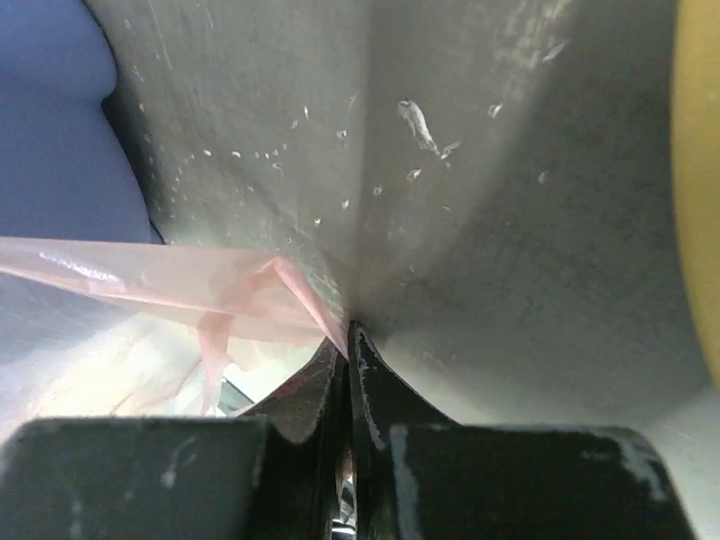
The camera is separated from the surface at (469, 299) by 104 mm.
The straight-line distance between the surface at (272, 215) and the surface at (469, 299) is 67 mm.
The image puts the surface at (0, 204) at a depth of 122 mm.
